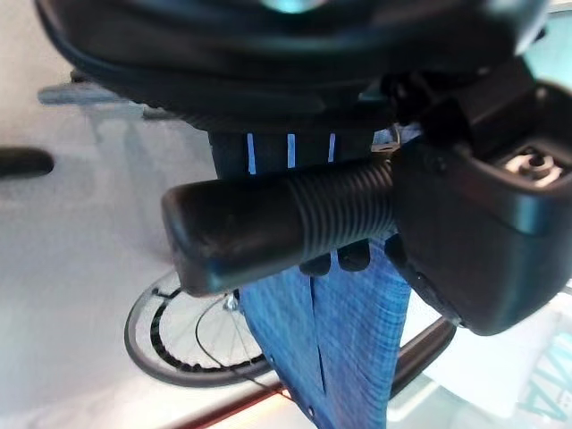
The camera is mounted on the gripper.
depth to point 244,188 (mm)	74
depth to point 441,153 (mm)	62
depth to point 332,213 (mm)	79
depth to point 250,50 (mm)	47
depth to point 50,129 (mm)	544
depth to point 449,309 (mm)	85
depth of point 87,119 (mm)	577
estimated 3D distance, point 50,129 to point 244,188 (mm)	700
